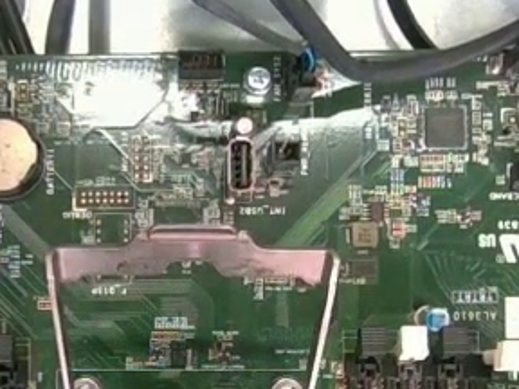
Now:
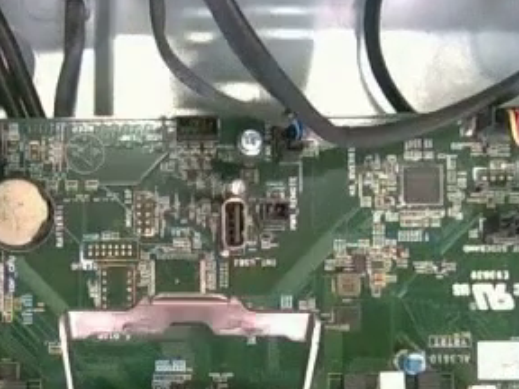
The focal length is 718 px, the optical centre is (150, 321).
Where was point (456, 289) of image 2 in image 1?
[482, 239]
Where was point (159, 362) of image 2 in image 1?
[158, 319]
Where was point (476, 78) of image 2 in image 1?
[501, 15]
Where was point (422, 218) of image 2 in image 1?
[445, 163]
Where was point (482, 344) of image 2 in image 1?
[510, 300]
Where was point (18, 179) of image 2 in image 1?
[6, 119]
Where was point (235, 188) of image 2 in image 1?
[241, 126]
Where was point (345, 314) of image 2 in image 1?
[360, 267]
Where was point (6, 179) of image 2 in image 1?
out of view
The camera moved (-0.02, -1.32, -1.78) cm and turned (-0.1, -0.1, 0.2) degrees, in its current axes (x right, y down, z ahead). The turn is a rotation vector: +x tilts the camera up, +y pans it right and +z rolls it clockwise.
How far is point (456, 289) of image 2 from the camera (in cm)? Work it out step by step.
Same point in image 1: (482, 239)
Lens distortion: small
Corrected for the turn = (482, 239) rotated by (0.1, 0.1, -0.2) degrees = (483, 237)
Shift in y = 237 - 289 = -52 px
Pixels from centre = 237 - 321 = -84 px
Depth = (focal length × move down - pixels from centre × move ahead) / shift = (718 × (-1.32) - (-84) × (-1.78)) / (-52) = (-947.76 - 149.52) / (-52) = -1097.28 / (-52) = 21.1 cm
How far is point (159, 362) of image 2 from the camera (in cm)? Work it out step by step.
Same point in image 1: (158, 319)
Lens distortion: small
Corrected for the turn = (158, 319) rotated by (0.1, 0.1, -0.2) degrees = (159, 318)
Shift in y = 318 - 362 = -44 px
Pixels from centre = 318 - 321 = -3 px
Depth = (focal length × move down - pixels from centre × move ahead) / shift = (718 × (-1.32) - (-3) × (-1.78)) / (-44) = (-947.76 - 5.34) / (-44) = -953.1 / (-44) = 21.7 cm
